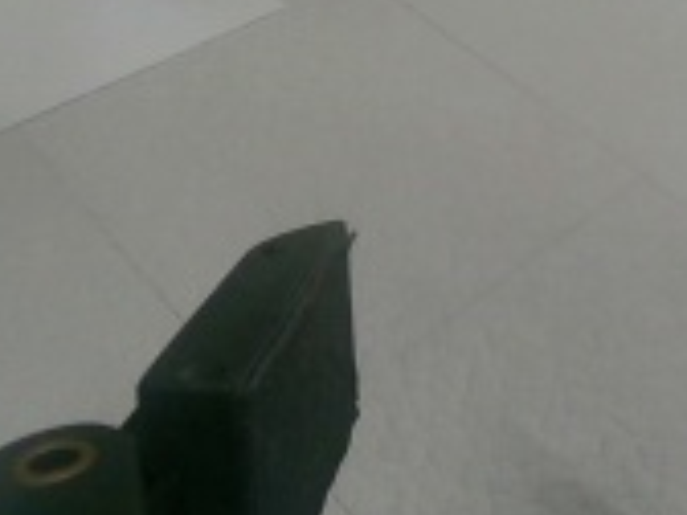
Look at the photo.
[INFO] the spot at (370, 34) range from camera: 22 centimeters
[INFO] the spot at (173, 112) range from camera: 20 centimeters
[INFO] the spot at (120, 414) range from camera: 15 centimeters
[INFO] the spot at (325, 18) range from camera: 22 centimeters
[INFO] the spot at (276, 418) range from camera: 8 centimeters
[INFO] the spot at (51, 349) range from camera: 16 centimeters
